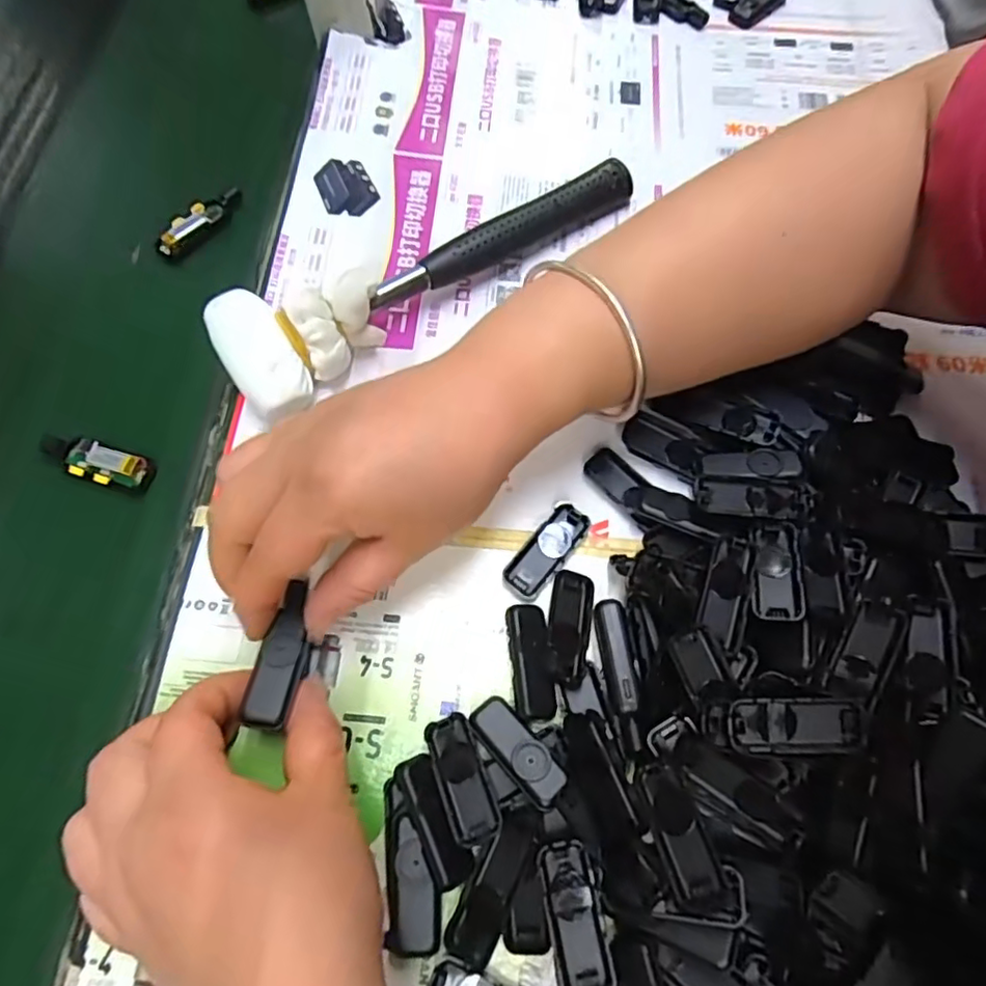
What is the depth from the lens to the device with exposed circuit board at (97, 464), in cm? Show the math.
Edges: (40, 443), (152, 480)
Physical size across the line of sight ≈ 5.8 cm
Size in pixels = √((152 − 40)² + (480 − 443)²) = 118 px
Focal length ≈ 640 px
Distance = focal length × physical size / size in pixels = 640 × 5.8 / 118 = 31.5 cm
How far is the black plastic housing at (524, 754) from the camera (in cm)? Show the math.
Edges: (482, 705), (557, 796)
Physical size across the line of sight ≈ 4.5 cm
Size in pixels = √((557 − 482)² + (796 − 705)²) = 118 px
Distance = focal length × physical size / size in pixels = 640 × 4.5 / 118 = 24.4 cm
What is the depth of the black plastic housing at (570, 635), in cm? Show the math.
Edges: (574, 572), (562, 685)
Physical size across the line of sight ≈ 4.8 cm
Size in pixels = √((574 − 562)² + (685 − 572)²) = 114 px
Distance = focal length × physical size / size in pixels = 640 × 4.8 / 114 = 26.9 cm
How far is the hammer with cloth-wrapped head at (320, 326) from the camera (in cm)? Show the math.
Edges: (210, 341), (633, 192)
Physical size across the line of sight ≈ 22.8 cm
Size in pixels = √((633 − 210)² + (341 − 192)²) = 448 px
Distance = focal length × physical size / size in pixels = 640 × 22.8 / 448 = 32.6 cm
